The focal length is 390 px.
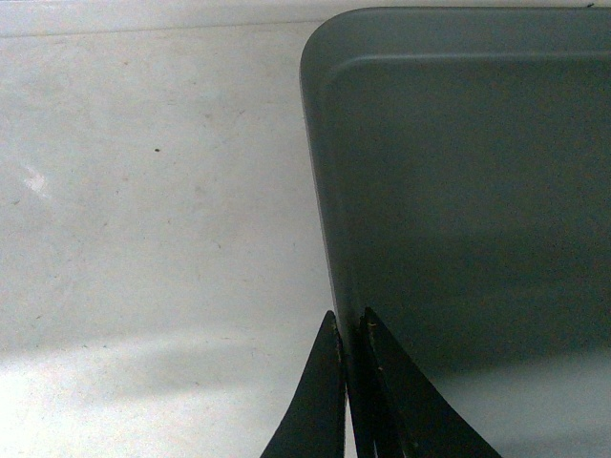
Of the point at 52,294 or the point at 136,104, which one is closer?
the point at 52,294

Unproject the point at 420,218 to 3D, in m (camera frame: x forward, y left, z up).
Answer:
(0.122, -0.035, 0.005)

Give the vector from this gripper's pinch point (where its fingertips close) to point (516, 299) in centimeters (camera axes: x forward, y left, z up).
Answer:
(0.9, -5.1, 0.4)

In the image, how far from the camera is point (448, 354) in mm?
101

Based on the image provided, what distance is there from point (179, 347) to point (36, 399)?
59 millimetres

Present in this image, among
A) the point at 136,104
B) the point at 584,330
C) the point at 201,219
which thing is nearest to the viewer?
the point at 584,330

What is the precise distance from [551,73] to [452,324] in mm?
123

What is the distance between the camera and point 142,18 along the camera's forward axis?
0.797 ft

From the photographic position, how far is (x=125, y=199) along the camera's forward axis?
20.1 cm

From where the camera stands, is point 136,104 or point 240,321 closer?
point 240,321

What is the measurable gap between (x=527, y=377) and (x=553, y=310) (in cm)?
2.2

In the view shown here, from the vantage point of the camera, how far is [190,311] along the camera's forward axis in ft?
0.575

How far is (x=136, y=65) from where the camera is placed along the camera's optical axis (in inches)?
9.69

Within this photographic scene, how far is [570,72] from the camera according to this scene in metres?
0.160

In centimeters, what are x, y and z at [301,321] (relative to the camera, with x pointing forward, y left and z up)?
(17.5, 0.4, -3.9)

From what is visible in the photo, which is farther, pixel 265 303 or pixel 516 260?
pixel 265 303

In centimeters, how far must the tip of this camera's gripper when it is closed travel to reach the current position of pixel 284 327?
7.8

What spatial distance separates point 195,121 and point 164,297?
0.355 feet

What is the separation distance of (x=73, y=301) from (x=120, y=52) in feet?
0.555

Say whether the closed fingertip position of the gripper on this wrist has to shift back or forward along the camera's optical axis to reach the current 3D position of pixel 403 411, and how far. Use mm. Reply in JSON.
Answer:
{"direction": "back", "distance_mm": 34}

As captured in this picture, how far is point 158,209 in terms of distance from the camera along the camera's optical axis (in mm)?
199

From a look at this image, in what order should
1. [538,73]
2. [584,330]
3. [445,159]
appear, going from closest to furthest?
[584,330] < [445,159] < [538,73]

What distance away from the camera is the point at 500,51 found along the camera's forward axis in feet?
0.519

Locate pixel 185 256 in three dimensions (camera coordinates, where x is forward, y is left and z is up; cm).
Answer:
(18.8, 6.1, -1.0)

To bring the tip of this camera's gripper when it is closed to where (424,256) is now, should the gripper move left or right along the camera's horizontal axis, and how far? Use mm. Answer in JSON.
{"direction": "right", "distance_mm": 26}

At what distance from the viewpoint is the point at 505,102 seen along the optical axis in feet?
0.487

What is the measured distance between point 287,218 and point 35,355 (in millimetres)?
127
